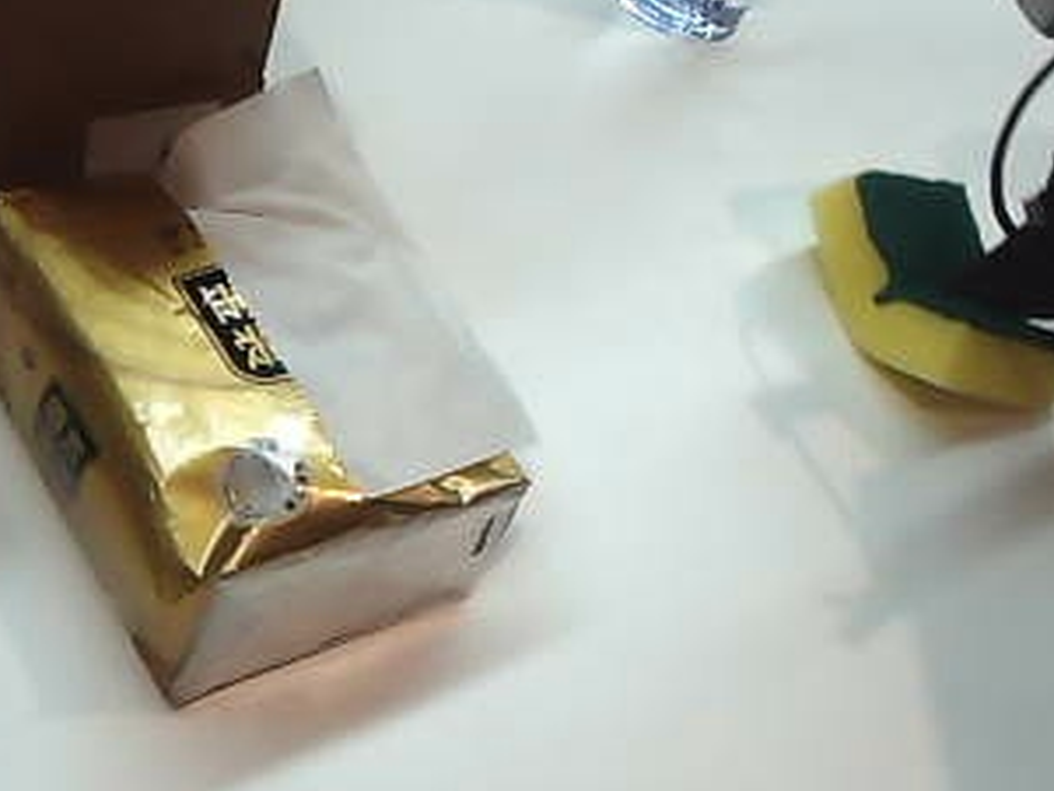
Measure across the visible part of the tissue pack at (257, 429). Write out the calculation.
True size ≈ 13.7 cm
Edge pixels: (125, 186), (366, 628)
Size in pixels = √((366 - 125)² + (628 - 186)²) = 503 px
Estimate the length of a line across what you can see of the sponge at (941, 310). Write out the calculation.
True size ≈ 10.3 cm
Edge pixels: (846, 181), (1011, 406)
Size in pixels = √((1011 - 846)² + (406 - 181)²) = 279 px
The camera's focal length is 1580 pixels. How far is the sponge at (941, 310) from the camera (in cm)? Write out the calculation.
Distance = focal length × true size / size in pixels = 1580 × 10.3 / 279 = 58.3 cm
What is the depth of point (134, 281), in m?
0.412
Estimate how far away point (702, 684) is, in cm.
47.0
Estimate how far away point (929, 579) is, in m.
0.526
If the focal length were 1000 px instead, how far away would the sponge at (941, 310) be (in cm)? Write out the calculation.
Distance = focal length × true size / size in pixels = 1000 × 10.3 / 279 = 36.9 cm
